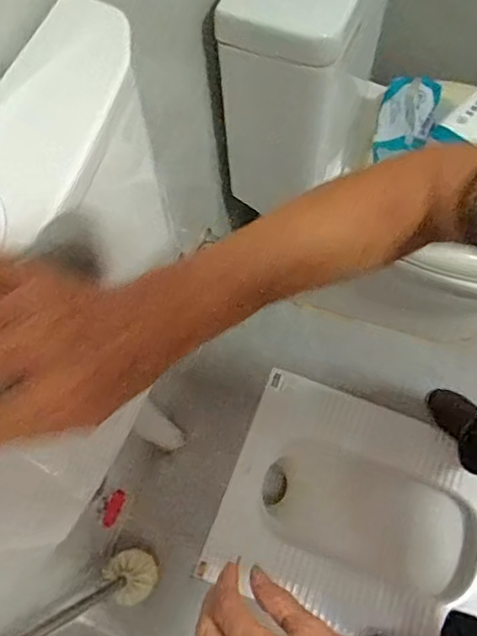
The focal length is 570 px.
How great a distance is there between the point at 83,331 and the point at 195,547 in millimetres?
957

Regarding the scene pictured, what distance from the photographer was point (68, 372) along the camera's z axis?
27.2 centimetres

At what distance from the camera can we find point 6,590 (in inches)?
32.53

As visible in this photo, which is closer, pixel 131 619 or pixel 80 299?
pixel 80 299

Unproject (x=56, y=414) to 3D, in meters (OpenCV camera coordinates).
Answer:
(-0.085, 0.045, 0.276)

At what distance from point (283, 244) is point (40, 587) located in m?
0.779

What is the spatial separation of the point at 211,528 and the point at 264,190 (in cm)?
66.3

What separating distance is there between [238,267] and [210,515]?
3.060 ft

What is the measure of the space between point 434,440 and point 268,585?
0.874m

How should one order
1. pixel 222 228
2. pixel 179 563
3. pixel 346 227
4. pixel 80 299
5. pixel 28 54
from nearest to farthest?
pixel 80 299
pixel 346 227
pixel 28 54
pixel 222 228
pixel 179 563

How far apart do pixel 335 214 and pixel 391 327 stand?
3.153ft

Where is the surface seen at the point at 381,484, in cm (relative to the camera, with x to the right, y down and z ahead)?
(29.6, 34.5, 117.3)

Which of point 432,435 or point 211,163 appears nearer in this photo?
point 211,163

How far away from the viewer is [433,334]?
1231 millimetres

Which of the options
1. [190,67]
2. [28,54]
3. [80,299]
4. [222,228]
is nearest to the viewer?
[80,299]

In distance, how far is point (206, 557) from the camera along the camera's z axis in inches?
44.27

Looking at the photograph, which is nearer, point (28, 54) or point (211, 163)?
point (28, 54)

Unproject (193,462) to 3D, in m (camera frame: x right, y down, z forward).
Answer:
(-0.090, 0.294, 1.179)

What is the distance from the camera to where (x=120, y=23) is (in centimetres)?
39.3

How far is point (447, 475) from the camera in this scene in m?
1.155

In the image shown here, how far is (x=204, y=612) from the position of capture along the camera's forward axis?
15.20 inches

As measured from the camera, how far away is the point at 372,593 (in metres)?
1.093

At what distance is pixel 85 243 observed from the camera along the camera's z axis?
32.0cm
